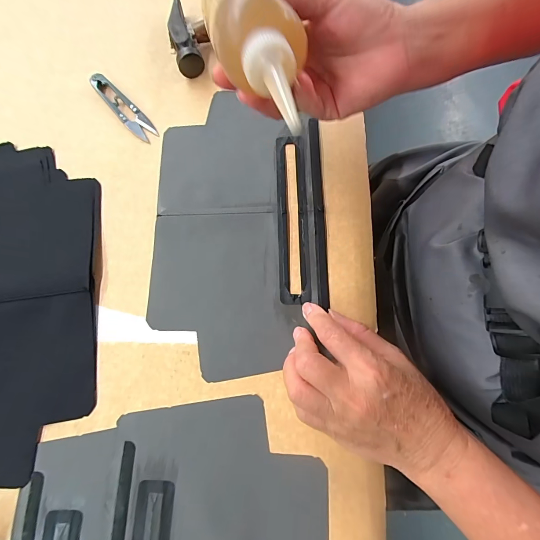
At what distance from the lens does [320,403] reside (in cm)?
22.9

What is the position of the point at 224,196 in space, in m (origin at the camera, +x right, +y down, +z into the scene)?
(-0.045, -0.073, 0.317)

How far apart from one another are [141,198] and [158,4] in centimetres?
26.8

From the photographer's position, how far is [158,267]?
0.986 feet

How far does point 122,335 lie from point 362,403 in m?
0.209

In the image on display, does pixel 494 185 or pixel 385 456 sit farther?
pixel 385 456

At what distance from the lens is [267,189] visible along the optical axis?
1.037ft

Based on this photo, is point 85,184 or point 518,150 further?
point 85,184

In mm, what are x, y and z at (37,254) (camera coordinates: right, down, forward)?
(-220, -15, 301)

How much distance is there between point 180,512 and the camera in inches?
9.56

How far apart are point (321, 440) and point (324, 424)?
0.103 ft

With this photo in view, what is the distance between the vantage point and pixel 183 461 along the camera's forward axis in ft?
0.840

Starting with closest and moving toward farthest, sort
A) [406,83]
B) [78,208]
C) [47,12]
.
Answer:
[406,83], [78,208], [47,12]

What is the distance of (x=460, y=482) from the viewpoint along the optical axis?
0.706 ft

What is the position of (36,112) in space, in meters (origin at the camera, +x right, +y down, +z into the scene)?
(-0.260, -0.175, 0.353)

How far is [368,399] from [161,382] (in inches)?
6.75

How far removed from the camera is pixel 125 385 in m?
0.275

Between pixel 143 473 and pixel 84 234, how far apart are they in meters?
0.220

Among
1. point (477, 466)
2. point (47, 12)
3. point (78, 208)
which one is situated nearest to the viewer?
point (477, 466)

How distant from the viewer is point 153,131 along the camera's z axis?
1.121 ft

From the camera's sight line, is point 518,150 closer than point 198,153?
Yes

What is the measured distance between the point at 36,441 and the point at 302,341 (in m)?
0.236

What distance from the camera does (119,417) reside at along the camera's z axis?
10.54 inches
